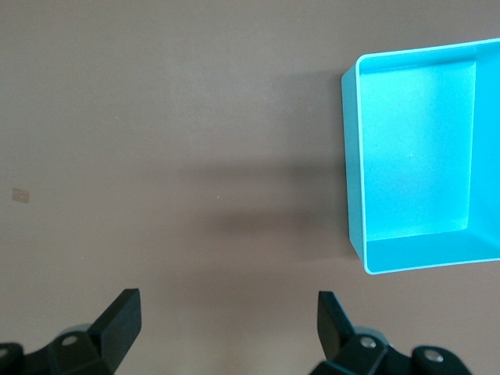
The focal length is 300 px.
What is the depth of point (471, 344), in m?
0.607
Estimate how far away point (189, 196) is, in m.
0.537
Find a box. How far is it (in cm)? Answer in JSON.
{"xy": [423, 107], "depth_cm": 50.6}
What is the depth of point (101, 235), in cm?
55.2
